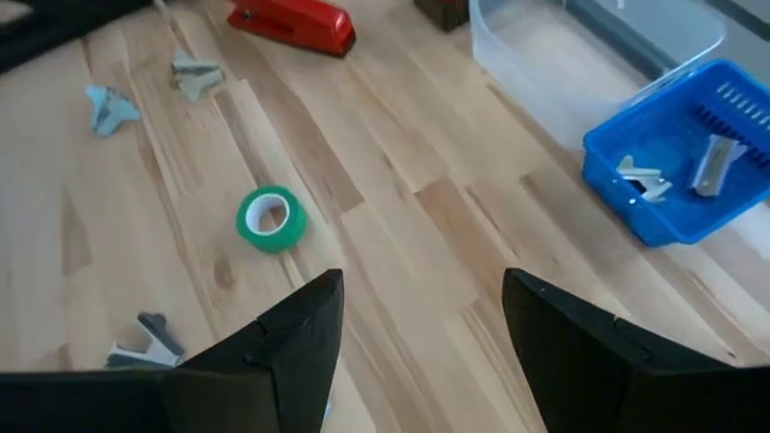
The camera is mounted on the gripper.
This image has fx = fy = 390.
Query: Hey, how wide's the green roll? Answer in millimeters.
Result: around 67 millimetres
Query: Camera distance of the blue bin? Answer in millimeters.
Result: around 353 millimetres
